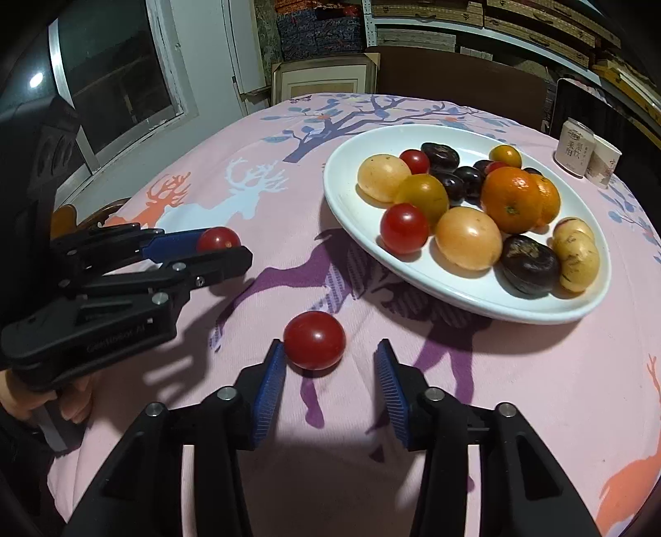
Tell me if the point at (x=257, y=243) is nearer to the camera than 300 mm. Write 1 for yes and 0 for no. 1
Looking at this photo, what's the depth of the point at (x=185, y=415)? A rough figure will do. 64 mm.
how far away is the point at (x=287, y=477) from the camera in this shot
A rough figure will do. 94 mm.
Tell me how far into the scene the point at (x=478, y=337) sits, measured from the camera. A rough figure will do. 127 mm.
